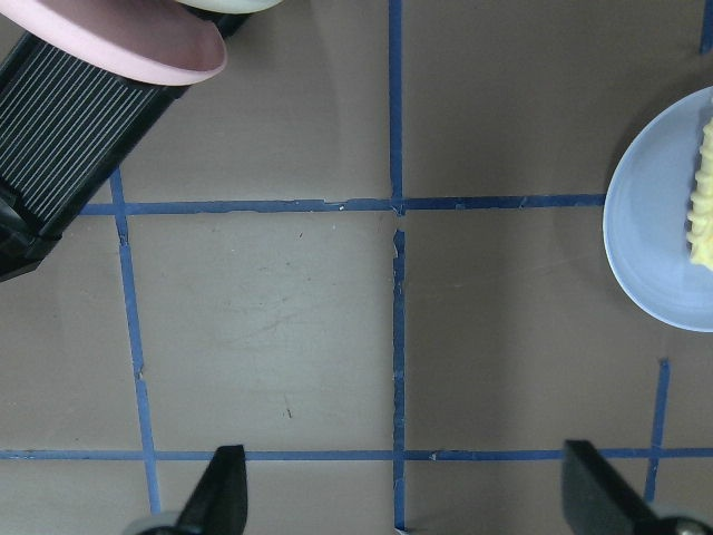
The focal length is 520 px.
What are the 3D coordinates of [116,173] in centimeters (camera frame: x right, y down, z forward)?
(-20.6, -8.2, 43.9)

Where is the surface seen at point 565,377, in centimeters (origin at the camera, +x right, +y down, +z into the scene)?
(18.8, 9.8, 47.2)

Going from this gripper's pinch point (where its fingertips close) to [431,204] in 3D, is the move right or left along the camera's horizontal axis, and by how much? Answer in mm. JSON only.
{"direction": "right", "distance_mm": 49}

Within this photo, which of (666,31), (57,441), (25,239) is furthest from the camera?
(57,441)

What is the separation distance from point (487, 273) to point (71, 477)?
44.9cm

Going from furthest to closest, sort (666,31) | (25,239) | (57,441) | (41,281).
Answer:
(57,441), (41,281), (25,239), (666,31)

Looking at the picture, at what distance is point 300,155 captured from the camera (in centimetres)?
43.3

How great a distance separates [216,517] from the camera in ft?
0.39

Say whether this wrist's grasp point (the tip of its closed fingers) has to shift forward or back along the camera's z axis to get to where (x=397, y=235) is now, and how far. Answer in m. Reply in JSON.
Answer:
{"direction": "forward", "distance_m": 0.286}

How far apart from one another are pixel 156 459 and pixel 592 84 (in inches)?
20.35

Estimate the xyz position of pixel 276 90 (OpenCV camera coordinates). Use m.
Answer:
(-0.067, -0.146, 0.422)

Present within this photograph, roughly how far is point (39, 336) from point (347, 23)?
0.39m

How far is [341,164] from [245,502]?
1.069 feet

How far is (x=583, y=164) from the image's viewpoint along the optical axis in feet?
1.41

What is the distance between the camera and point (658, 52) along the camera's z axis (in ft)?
1.34

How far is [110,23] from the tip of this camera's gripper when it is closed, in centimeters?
25.9

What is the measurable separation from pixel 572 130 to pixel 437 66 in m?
0.12

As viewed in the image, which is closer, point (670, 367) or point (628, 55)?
point (628, 55)

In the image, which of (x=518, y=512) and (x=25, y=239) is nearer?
(x=25, y=239)

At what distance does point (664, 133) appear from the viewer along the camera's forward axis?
41.0 cm

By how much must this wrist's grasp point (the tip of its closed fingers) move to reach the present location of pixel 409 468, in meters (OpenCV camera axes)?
(0.036, 0.134, 0.337)

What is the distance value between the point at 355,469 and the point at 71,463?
279 mm

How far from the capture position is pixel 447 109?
1.383ft

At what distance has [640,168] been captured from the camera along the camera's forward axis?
0.42 m

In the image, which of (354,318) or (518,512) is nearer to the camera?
(354,318)

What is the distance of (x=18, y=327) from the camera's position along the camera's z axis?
474mm

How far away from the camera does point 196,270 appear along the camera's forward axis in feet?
1.50
